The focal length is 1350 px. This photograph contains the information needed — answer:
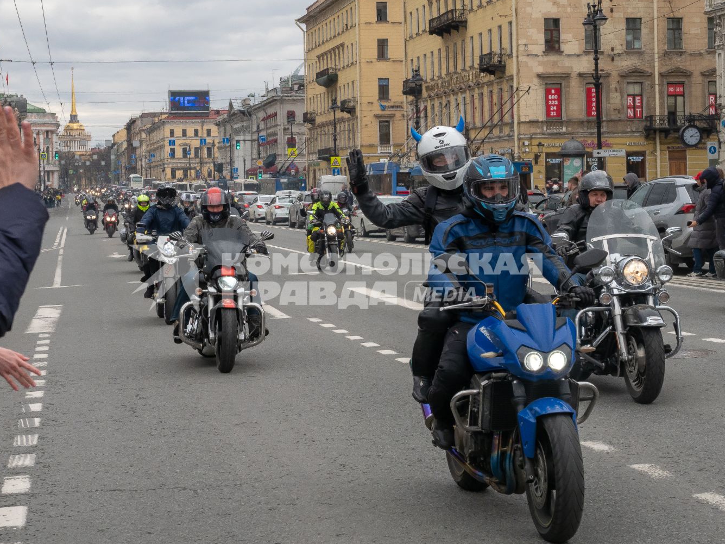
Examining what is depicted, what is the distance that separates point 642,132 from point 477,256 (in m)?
62.1

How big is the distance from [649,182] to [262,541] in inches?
787

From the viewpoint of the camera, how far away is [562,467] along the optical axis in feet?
17.5

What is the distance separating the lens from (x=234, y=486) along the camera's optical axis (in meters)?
6.90

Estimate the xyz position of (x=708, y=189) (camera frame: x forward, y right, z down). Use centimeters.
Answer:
(2092, 535, -127)

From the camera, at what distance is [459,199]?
7.48 m

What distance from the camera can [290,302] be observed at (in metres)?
19.4

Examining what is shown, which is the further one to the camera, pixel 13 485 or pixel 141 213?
pixel 141 213

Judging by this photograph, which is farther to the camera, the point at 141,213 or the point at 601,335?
the point at 141,213

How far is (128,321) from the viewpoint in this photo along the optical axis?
16.9 m

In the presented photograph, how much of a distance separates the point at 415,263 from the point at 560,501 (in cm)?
2281

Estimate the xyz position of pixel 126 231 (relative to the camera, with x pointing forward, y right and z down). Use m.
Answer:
(31.01, -5.44, -0.94)

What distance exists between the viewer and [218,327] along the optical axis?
38.7 feet

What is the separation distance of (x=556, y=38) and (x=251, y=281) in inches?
2228

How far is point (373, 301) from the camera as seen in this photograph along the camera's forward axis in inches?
733

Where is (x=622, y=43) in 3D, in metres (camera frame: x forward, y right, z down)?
(66.48, 12.73, -11.19)

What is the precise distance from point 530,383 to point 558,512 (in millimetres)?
564

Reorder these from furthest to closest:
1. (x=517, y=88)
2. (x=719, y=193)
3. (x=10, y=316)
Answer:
(x=517, y=88) → (x=719, y=193) → (x=10, y=316)

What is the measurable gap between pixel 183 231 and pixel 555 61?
2201 inches

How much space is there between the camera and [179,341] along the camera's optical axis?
1231cm

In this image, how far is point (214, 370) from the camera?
11900 mm

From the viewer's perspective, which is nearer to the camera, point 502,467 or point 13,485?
point 502,467

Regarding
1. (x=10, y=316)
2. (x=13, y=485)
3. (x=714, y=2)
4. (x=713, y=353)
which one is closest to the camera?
(x=10, y=316)
